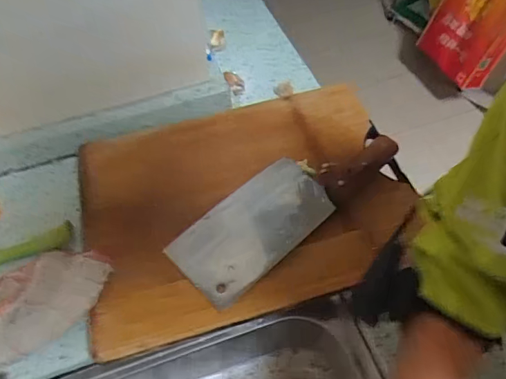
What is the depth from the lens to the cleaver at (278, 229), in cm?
49.3
